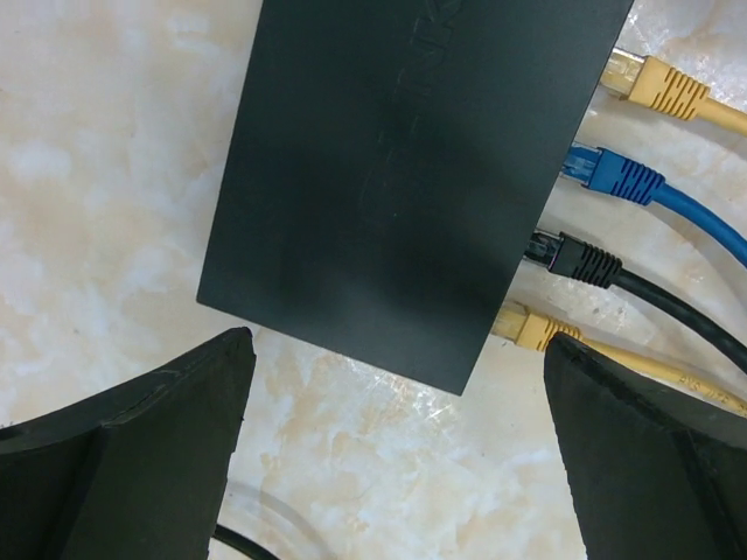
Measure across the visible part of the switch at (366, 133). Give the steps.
True size ≈ 9.8 cm
Edges: (243, 89), (546, 199)
Size in pixels = √((546 − 243)² + (199 − 89)²) = 322 px
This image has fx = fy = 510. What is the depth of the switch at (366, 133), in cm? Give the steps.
Depth = focal length × true size ÷ size in pixels = 510 × 9.8 ÷ 322 = 15.5 cm
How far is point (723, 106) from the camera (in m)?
0.149
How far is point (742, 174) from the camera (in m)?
0.168
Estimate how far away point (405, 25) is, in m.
0.143
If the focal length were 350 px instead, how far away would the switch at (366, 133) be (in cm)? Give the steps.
Depth = focal length × true size ÷ size in pixels = 350 × 9.8 ÷ 322 = 10.7 cm
